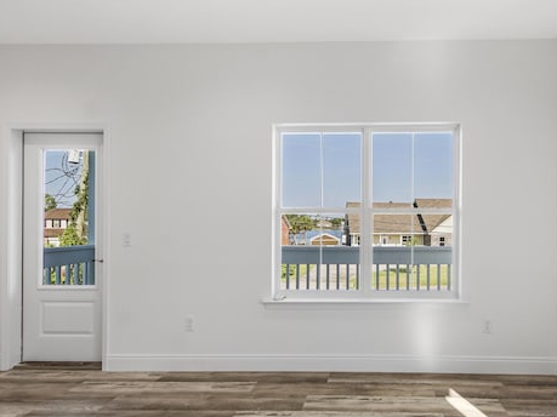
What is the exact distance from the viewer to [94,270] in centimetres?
484

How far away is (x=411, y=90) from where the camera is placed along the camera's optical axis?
4464 mm

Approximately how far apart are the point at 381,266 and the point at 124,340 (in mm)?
2235

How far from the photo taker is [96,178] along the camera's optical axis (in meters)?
4.80

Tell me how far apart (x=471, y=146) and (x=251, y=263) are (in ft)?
6.64

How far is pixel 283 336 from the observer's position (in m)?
4.53

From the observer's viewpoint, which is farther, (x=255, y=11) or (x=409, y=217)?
(x=409, y=217)

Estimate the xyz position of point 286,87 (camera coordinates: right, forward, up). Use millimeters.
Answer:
(71, 4544, 992)

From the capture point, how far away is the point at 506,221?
438 centimetres

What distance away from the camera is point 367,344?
4.48 meters

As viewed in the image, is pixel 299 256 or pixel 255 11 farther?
pixel 299 256

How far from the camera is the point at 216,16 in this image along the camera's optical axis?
13.0 feet

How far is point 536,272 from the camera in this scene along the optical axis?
434cm

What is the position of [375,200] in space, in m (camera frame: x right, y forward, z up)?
(0.83, 4.70, 0.07)

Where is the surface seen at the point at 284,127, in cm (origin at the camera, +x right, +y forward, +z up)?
(5, 468, 68)

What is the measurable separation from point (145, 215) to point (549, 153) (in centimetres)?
331

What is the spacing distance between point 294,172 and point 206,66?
45.0 inches

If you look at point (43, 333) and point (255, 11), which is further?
point (43, 333)

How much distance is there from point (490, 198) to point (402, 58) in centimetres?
134

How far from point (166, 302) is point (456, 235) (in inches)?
97.2

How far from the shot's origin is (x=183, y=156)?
4.60 metres
